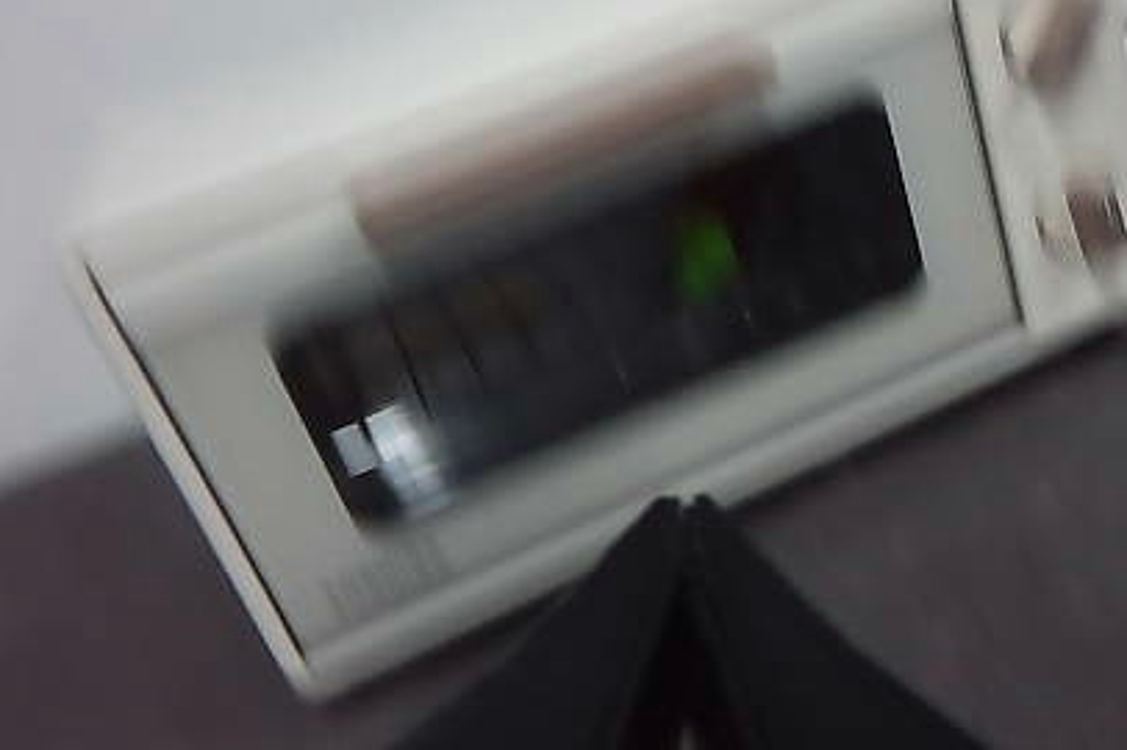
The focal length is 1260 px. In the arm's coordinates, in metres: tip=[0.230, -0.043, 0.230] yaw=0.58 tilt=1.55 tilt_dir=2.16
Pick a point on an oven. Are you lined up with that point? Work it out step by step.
Oven: at (637, 243)
Where the gripper would land, going straight down: below the image
Error right in the image ~ -0.038 m
Error up in the image ~ 0.295 m
Image right, in the arm's axes = (cos(yaw), sin(yaw)) = (cos(0.58), sin(0.58)) = (0.836, 0.548)
Image up, in the arm's axes = (-sin(yaw), cos(yaw)) = (-0.548, 0.836)
Move = error right * image right + error up * image up = -0.038 * (0.836, 0.548) + 0.295 * (-0.548, 0.836) = (-0.193, 0.226) m
Goal = tip + move = (0.230, -0.043) + (-0.193, 0.226) = (0.037, 0.183) m
Length of the move = sqrt((-0.193)**2 + 0.226**2) = 0.297 m
Lined up (within 0.02 m)? 0.297 >= 0.02, so no
